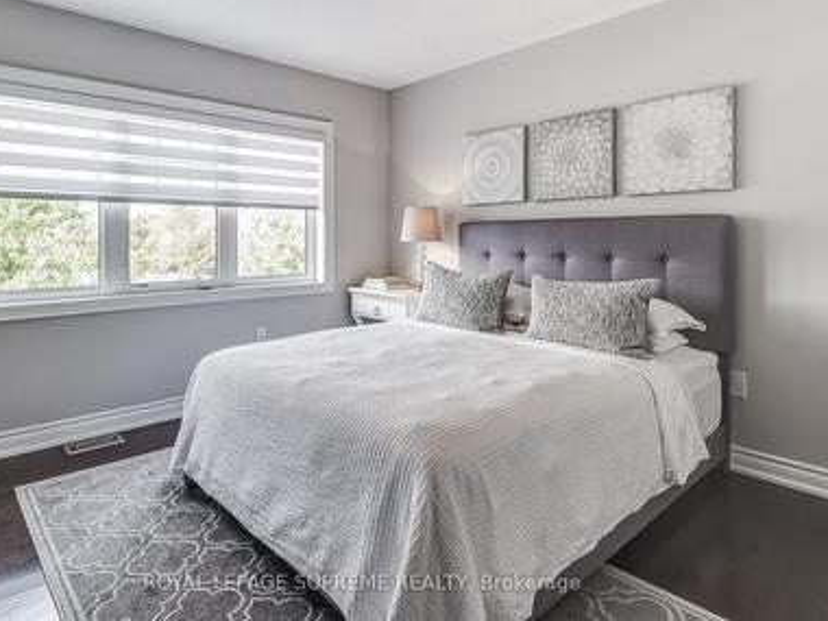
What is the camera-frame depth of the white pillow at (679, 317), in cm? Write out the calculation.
Edge pixels: (649, 325), (704, 323)
Real size across the view ≈ 25.9 cm
Size in the image = √((704 − 649)² + (325 − 323)²) = 55 px
Focal length ≈ 520 px
Depth = focal length × real size ÷ size in the image = 520 × 25.9 ÷ 55 = 244.9 cm
